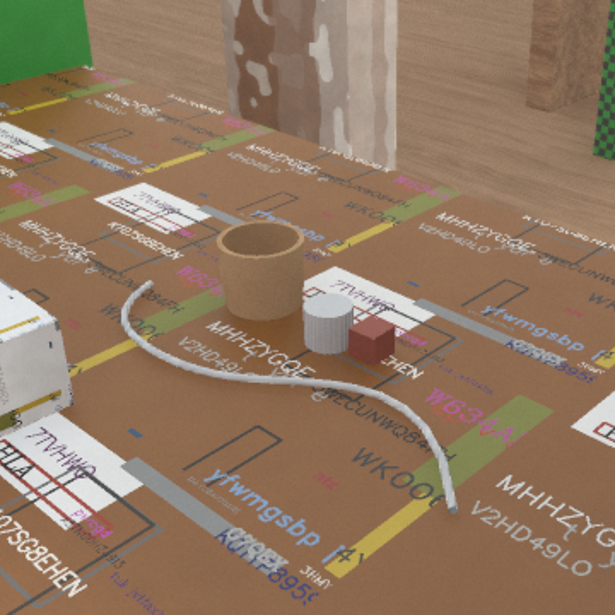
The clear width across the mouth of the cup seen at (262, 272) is 5.3 cm.
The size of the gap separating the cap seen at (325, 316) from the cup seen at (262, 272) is 2.7 cm.
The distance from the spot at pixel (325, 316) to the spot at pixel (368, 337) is 3.2 cm.
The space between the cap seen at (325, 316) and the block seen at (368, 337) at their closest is 0.6 cm.
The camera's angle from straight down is 60 deg.
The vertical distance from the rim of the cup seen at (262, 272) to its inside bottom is 4.5 cm.
